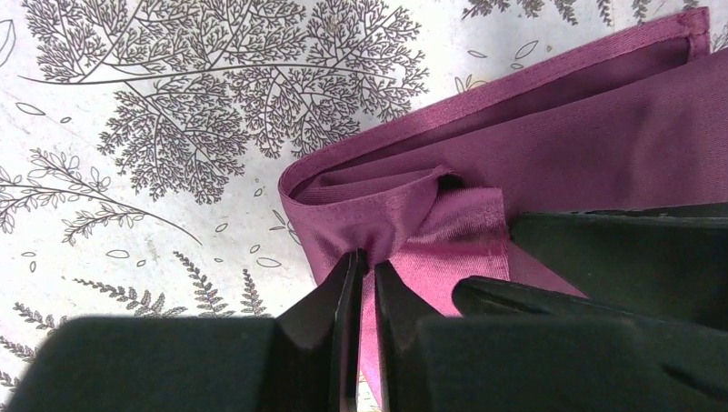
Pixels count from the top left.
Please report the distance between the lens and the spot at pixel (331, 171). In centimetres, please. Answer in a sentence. The spot at pixel (331, 171) is at a depth of 14.8 cm.
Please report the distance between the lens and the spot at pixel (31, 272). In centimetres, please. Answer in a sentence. The spot at pixel (31, 272) is at a depth of 15.8 cm.
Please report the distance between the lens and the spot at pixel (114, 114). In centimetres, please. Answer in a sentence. The spot at pixel (114, 114) is at a depth of 13.9 cm.
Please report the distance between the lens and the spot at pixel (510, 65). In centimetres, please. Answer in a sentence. The spot at pixel (510, 65) is at a depth of 14.0 cm.
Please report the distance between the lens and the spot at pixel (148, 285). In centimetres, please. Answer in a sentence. The spot at pixel (148, 285) is at a depth of 16.3 cm.
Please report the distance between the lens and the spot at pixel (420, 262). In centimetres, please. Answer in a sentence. The spot at pixel (420, 262) is at a depth of 15.4 cm.
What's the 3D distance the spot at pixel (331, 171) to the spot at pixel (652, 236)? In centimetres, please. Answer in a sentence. In the real scene, the spot at pixel (331, 171) and the spot at pixel (652, 236) are separated by 10.5 cm, point to point.
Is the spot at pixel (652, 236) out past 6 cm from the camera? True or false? True.
